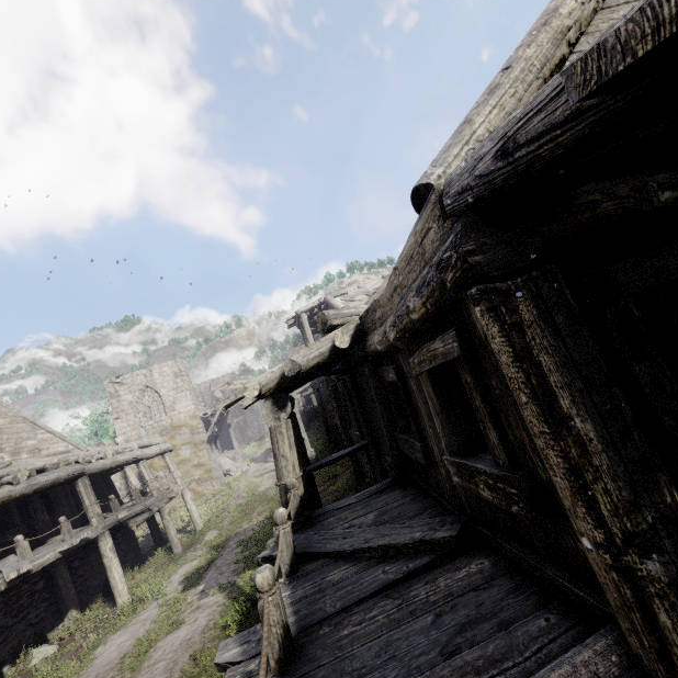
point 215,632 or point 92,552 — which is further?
point 92,552

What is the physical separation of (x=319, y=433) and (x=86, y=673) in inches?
1194

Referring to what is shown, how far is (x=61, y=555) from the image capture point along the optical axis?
34.8 ft

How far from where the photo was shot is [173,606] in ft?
32.5

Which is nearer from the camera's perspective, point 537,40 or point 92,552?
point 537,40

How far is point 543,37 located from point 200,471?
3116 centimetres

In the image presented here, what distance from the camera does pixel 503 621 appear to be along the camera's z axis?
255 cm

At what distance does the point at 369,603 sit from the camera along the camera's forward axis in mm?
3335

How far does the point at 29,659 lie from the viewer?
10.3m

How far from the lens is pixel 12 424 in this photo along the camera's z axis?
13.9m

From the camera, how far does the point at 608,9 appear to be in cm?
321

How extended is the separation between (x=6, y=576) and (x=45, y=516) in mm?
5018

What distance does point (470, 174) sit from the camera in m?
2.10

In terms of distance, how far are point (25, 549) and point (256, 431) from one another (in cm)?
4366

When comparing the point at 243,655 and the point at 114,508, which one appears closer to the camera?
the point at 243,655

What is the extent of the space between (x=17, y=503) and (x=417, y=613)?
1577 centimetres

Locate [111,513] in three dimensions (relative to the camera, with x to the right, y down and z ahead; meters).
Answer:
(-8.92, 6.86, 13.88)

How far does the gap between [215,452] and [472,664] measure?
33131mm

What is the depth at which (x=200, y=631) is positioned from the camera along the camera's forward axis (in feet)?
26.1

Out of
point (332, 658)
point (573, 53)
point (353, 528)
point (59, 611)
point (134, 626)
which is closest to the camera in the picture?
point (332, 658)

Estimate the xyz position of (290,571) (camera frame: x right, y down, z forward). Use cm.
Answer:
(-62, 294, 448)

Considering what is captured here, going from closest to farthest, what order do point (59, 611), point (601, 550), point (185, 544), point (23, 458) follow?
point (601, 550) → point (59, 611) → point (23, 458) → point (185, 544)

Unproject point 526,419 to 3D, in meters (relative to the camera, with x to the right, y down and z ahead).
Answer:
(1.12, 0.48, 2.10)
